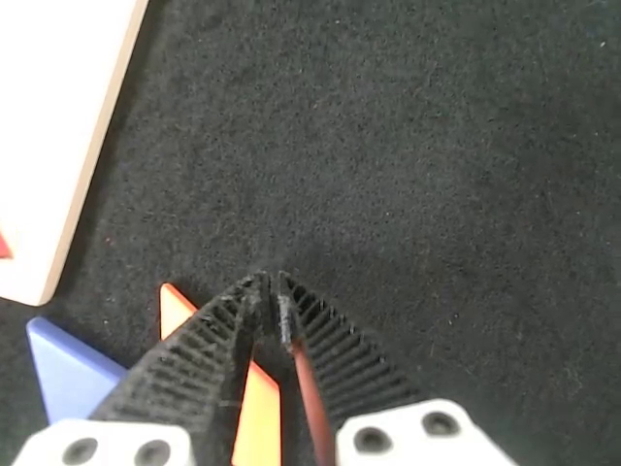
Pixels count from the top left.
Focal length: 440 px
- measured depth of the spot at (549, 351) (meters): 0.151
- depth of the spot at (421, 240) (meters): 0.146
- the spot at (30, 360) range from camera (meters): 0.137
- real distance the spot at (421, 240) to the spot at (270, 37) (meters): 0.082
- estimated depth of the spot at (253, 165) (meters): 0.141
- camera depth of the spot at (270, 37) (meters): 0.140
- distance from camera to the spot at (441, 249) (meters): 0.147
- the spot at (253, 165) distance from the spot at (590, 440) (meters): 0.150
